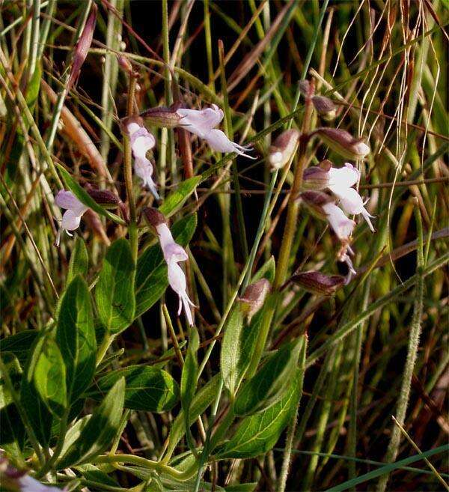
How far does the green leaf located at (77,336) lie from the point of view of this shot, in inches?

Roughly 10.0 inches

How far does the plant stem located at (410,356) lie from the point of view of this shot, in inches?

Roughly 12.6 inches

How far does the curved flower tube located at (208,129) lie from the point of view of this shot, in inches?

Roughly 10.7 inches

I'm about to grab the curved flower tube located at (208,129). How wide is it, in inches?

Roughly 0.3 inches

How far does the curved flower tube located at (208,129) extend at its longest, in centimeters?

Roughly 2.2 centimeters

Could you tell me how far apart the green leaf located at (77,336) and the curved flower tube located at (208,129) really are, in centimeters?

Roughly 5.9 centimeters

